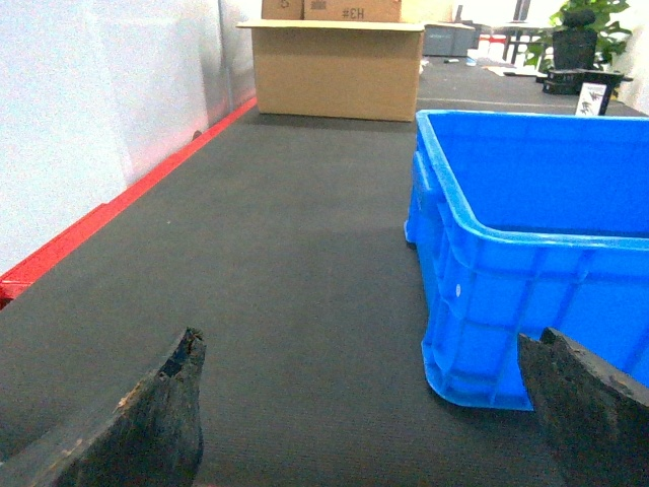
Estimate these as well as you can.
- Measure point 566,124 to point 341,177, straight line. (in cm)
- Roughly 39.8 cm in a straight line.
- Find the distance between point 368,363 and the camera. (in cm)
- Estimated at 38.4 cm.
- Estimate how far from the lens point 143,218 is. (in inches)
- Somewhere near 25.2 in.
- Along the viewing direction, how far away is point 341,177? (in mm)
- Point 341,177 sits about 794 mm away.
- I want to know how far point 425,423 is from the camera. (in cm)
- Approximately 33.2 cm.
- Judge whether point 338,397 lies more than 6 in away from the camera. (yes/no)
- yes
